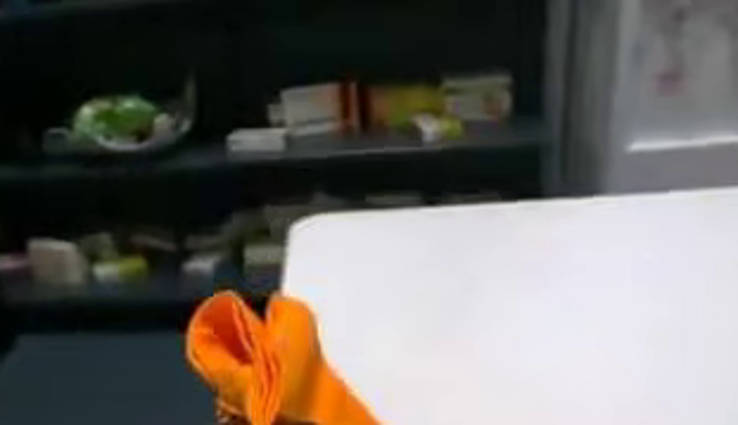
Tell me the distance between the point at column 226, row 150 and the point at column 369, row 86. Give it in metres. 0.377
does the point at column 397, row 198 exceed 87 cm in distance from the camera yes
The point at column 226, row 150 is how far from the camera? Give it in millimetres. 1816
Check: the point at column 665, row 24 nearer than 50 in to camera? no
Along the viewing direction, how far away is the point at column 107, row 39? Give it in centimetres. 190.2
